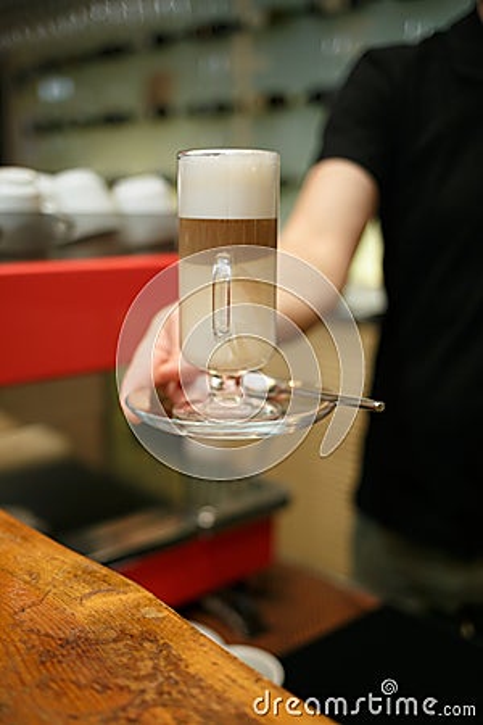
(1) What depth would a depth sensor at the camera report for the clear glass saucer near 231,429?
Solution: From the look of it, the clear glass saucer near 231,429 is 76.7 cm from the camera.
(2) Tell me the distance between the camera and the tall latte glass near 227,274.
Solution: In camera coordinates, the tall latte glass near 227,274 has a depth of 77.0 cm.
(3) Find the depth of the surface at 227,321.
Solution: From the viewpoint of this photo, the surface at 227,321 is 77.8 cm away.
